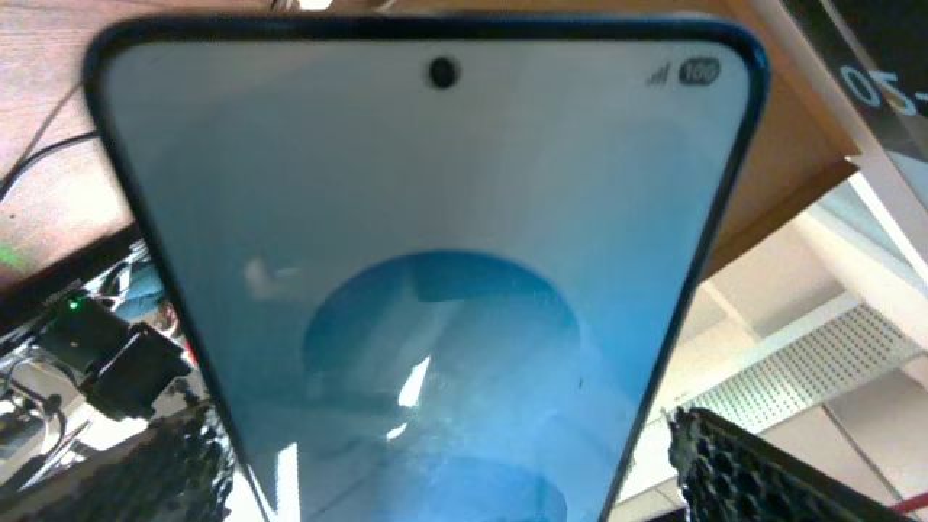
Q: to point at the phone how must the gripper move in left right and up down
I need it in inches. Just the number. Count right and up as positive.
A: (-0.2, 2.1)
